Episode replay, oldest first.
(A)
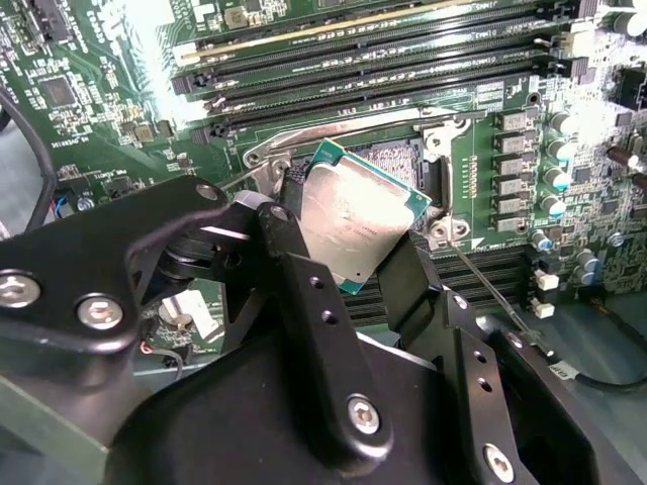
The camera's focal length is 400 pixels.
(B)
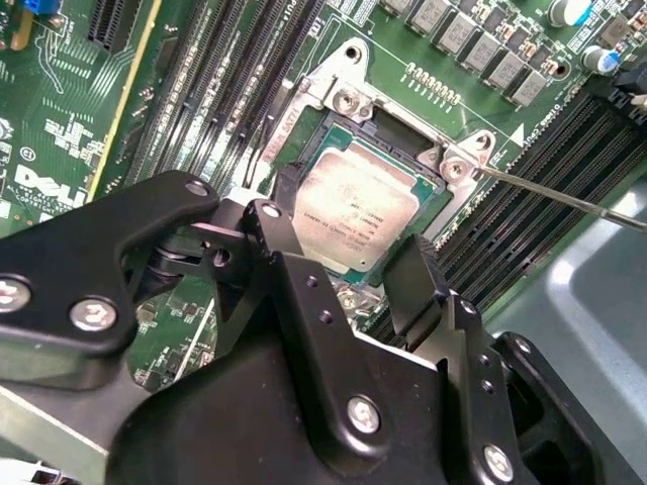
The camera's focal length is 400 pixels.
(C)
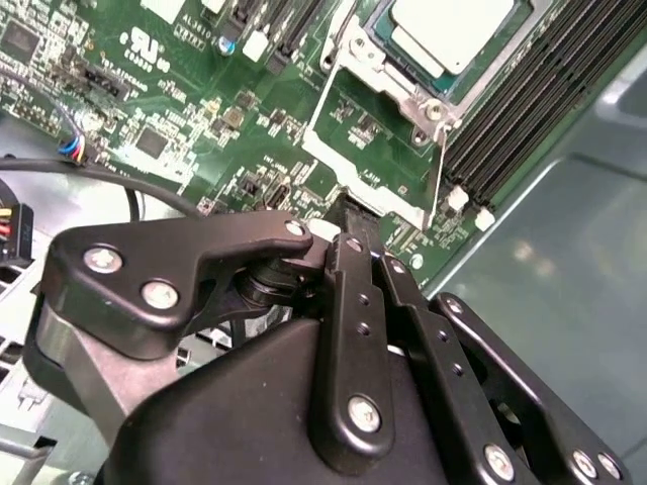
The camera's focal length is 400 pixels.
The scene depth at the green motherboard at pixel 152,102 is 16.9 cm.
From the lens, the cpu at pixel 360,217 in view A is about 15.0 cm away.
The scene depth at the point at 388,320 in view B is 18.5 cm.
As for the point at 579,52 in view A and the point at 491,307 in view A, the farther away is the point at 491,307 in view A.
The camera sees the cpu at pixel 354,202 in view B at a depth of 14.5 cm.
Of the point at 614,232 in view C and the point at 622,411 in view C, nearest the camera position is the point at 622,411 in view C.
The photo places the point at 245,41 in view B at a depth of 12.3 cm.
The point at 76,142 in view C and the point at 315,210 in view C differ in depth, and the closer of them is the point at 76,142 in view C.
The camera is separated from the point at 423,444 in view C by 7.3 cm.
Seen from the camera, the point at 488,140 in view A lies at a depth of 18.1 cm.
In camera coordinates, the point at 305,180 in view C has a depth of 19.5 cm.
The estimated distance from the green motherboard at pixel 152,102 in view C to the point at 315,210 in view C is 8.8 cm.
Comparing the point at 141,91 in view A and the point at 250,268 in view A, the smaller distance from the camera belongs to the point at 250,268 in view A.
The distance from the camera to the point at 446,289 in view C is 22.2 cm.
